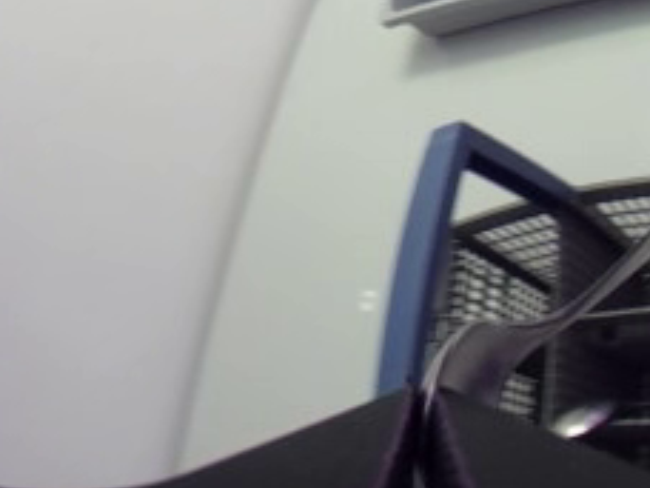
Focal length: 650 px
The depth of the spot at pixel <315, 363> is 59 centimetres.
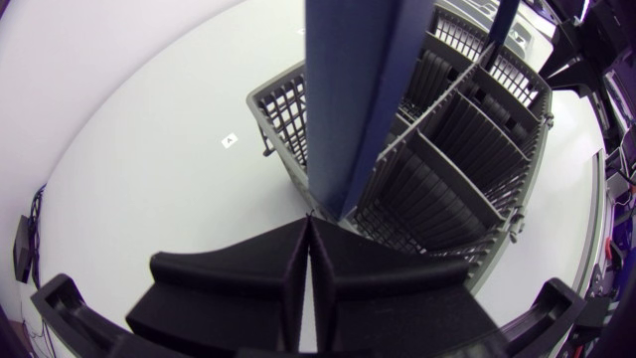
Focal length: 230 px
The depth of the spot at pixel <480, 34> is 14 centimetres.
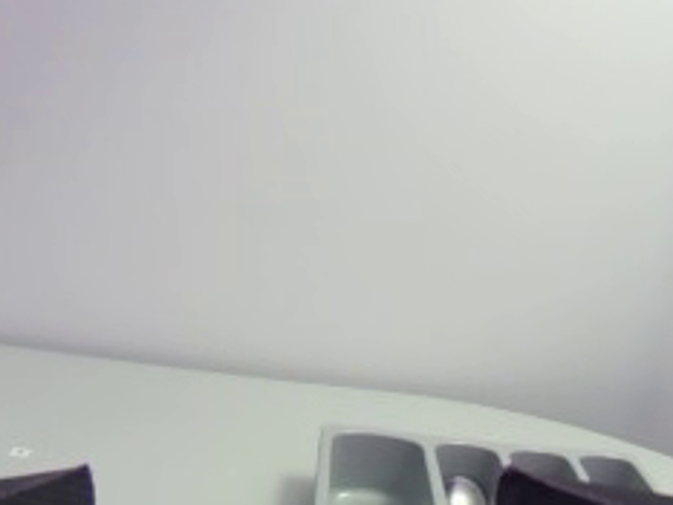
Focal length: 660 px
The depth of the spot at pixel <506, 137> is 76 centimetres.
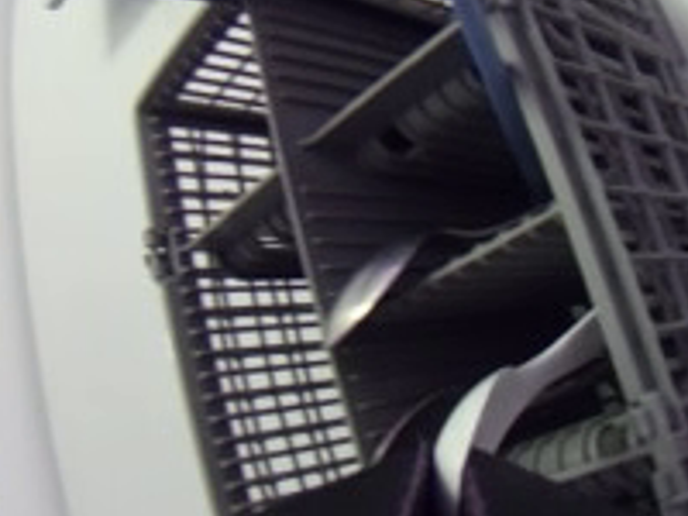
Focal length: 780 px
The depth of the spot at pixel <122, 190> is 55 centimetres.
